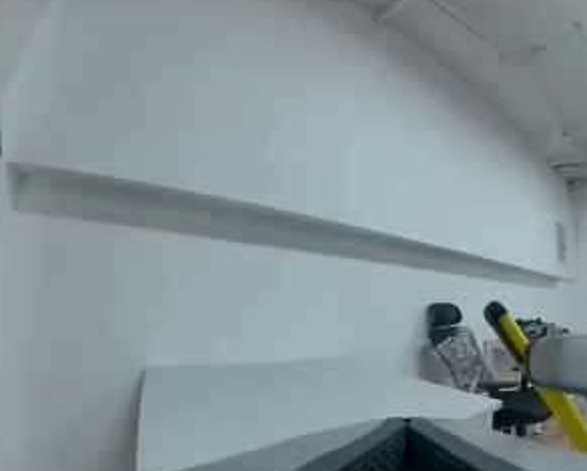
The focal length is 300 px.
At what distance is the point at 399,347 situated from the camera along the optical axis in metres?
1.769

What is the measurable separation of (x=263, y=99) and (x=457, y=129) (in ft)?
5.161

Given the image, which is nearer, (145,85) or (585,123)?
(145,85)

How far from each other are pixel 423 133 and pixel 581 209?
320.8 cm

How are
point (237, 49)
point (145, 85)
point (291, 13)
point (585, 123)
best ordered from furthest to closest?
1. point (585, 123)
2. point (291, 13)
3. point (237, 49)
4. point (145, 85)

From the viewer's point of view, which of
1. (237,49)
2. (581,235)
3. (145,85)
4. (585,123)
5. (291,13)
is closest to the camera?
(145,85)

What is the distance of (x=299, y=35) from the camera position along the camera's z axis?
1676 mm

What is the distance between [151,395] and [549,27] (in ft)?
10.906

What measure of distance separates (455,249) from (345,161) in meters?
1.020

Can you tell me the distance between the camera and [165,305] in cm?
136.8

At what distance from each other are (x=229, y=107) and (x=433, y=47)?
69.22 inches

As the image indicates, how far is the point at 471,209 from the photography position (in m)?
2.060

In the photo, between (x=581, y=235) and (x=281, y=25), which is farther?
(x=581, y=235)

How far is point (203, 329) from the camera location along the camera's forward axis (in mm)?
1403

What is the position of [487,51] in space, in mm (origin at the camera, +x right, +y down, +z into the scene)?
(1432, -1580, 1944)

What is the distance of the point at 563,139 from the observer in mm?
2277

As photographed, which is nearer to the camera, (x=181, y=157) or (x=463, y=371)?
(x=181, y=157)

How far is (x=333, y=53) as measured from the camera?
175.3 cm

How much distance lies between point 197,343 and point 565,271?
157.96 inches

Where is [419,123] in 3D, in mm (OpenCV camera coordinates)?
(839, -821, 1965)

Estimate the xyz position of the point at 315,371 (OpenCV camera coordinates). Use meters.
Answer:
(0.074, 0.610, 1.296)

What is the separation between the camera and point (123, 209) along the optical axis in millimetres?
1373

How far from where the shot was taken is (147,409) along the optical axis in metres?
0.814
